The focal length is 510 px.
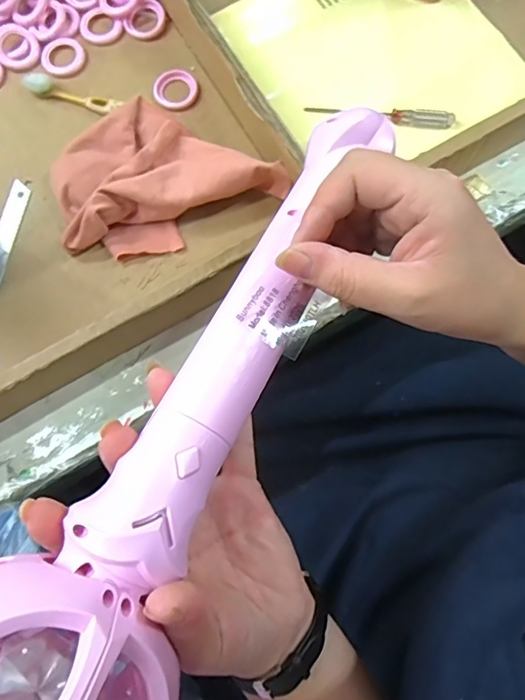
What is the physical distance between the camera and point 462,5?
0.46m

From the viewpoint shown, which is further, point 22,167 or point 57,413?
point 22,167

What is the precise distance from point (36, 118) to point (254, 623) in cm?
43.1

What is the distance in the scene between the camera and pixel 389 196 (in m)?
0.21

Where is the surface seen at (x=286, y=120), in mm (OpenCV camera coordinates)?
(20, -193, 431)

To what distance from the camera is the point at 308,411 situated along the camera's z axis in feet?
1.61

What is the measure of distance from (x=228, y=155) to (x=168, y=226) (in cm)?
7.1

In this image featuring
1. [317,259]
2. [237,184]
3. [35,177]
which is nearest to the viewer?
[317,259]

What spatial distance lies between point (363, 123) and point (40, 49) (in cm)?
33.5

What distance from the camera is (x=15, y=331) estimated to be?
0.40 m

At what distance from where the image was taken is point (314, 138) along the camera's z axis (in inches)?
11.17

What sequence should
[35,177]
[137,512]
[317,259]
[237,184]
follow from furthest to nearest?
[35,177] > [237,184] > [317,259] > [137,512]

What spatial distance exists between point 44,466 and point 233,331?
233mm

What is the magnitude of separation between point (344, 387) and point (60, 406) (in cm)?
25.2

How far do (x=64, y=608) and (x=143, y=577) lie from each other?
0.03 meters

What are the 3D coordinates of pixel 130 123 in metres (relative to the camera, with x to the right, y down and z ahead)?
(-0.108, -0.186, 0.421)

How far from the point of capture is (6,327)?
1.307 ft

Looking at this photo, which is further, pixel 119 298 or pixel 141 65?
pixel 141 65

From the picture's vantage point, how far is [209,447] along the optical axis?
21.0 cm

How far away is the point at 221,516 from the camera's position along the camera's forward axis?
0.826 ft

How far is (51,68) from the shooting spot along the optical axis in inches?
17.68

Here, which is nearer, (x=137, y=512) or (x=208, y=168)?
(x=137, y=512)

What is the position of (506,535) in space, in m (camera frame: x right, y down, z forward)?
(0.132, 0.101, 0.279)
